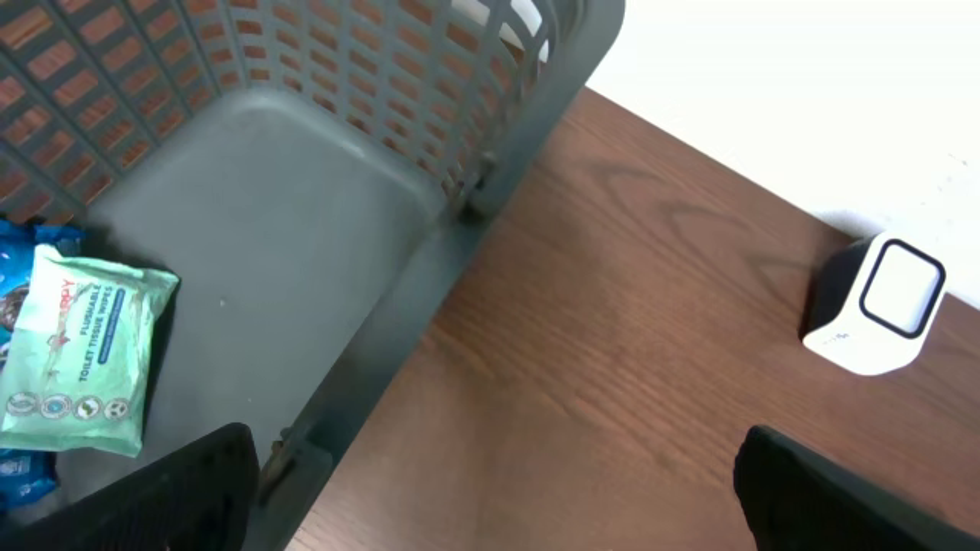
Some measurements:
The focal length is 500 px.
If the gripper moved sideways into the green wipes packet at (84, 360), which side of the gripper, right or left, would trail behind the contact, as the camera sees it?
Right.

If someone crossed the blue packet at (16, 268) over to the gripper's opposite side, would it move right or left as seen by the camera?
Right.

